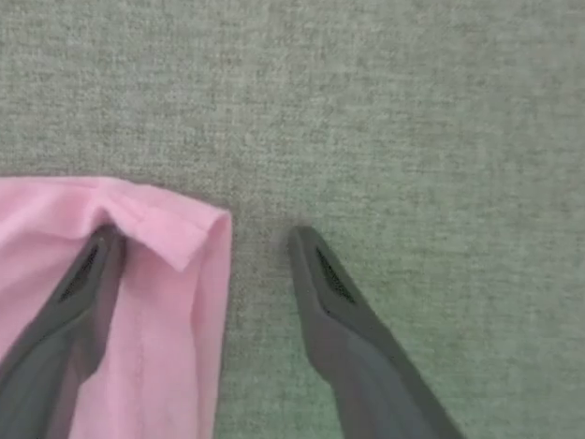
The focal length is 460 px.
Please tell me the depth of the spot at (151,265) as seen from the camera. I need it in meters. 0.095 m
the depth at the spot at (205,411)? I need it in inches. 4.0 in
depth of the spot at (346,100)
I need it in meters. 0.104 m
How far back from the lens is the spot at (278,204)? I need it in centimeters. 10.2 cm
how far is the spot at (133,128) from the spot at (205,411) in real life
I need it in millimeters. 63 mm
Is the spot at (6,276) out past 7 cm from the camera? yes
